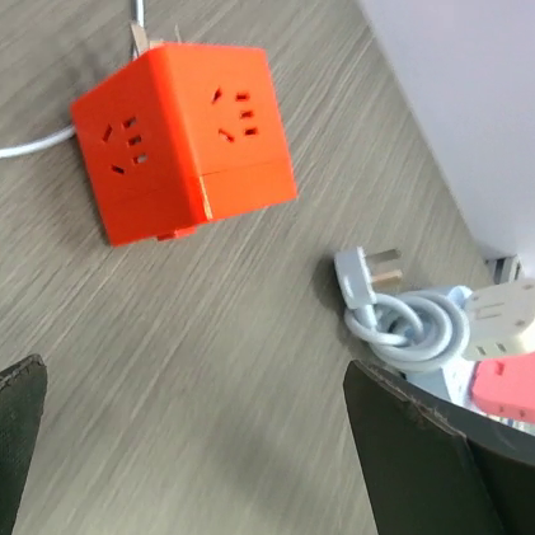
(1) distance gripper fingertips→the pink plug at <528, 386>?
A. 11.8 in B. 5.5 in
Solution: A. 11.8 in
